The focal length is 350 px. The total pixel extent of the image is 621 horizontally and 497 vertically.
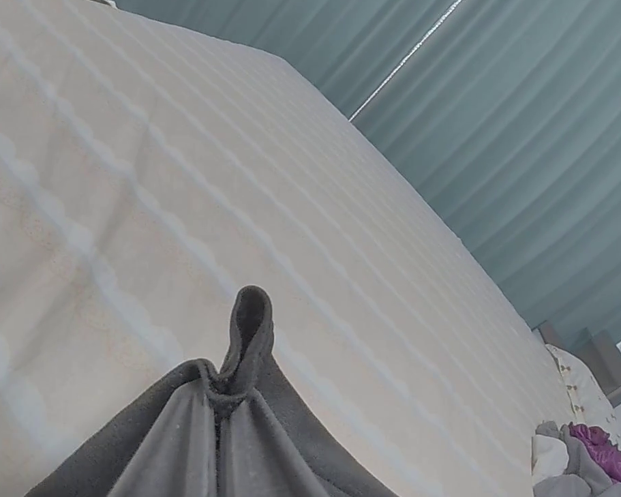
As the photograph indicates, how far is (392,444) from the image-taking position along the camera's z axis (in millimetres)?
287

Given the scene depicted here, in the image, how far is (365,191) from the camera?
69.6 cm

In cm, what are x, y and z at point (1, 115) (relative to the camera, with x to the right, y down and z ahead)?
(-21.2, -9.1, 17.3)

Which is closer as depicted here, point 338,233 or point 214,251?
point 214,251

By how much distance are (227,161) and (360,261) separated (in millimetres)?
211

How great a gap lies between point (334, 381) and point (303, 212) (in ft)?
0.688

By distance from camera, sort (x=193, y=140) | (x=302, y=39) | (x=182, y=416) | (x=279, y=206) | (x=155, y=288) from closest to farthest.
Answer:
(x=182, y=416)
(x=155, y=288)
(x=193, y=140)
(x=279, y=206)
(x=302, y=39)

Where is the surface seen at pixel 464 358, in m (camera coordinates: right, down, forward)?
(0.240, 0.168, 0.536)

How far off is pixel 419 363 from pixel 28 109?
46.5cm

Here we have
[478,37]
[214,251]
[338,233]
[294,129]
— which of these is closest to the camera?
[214,251]

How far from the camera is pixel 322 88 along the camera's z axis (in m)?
1.429

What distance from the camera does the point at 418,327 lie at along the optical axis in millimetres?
471

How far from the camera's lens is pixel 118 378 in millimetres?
153

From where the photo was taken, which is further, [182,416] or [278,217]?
[278,217]

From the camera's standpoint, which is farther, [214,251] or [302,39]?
[302,39]

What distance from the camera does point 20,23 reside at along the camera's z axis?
0.242 metres

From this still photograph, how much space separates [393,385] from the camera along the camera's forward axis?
1.120 feet

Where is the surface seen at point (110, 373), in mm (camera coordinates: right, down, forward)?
(-95, 64, 152)

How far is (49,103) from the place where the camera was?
8.56 inches

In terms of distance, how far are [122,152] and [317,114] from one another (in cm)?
69.8

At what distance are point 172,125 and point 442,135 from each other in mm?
1293

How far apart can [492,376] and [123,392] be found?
0.622 metres

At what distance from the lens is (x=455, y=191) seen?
1447mm
